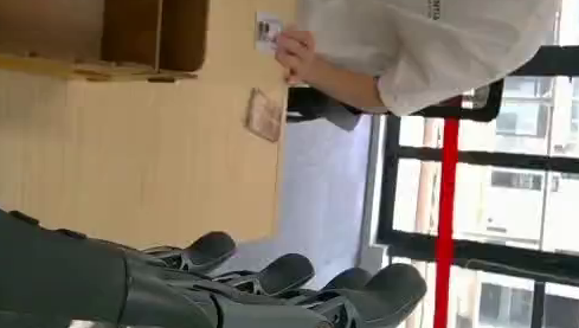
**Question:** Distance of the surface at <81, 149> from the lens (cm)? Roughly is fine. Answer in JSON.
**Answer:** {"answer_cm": 44}

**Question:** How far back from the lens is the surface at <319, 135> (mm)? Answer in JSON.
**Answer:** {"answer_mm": 2689}

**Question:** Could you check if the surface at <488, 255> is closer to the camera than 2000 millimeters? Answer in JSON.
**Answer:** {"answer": false}

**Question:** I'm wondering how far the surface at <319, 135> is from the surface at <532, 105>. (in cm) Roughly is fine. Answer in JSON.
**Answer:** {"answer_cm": 146}

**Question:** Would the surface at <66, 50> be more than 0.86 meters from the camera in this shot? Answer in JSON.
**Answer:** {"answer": false}

